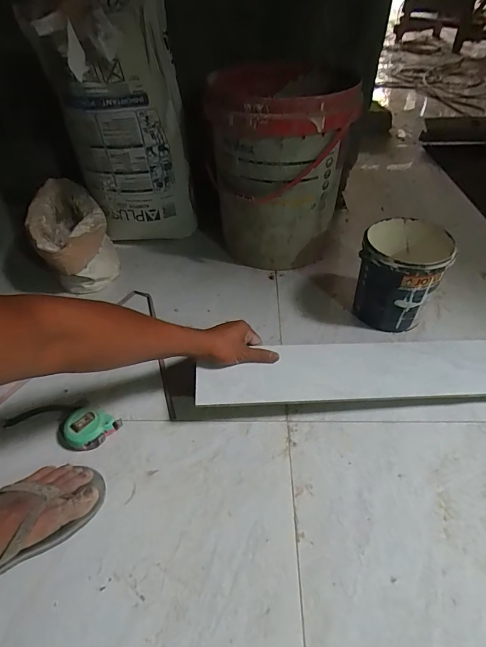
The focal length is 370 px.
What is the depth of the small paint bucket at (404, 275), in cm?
72.6
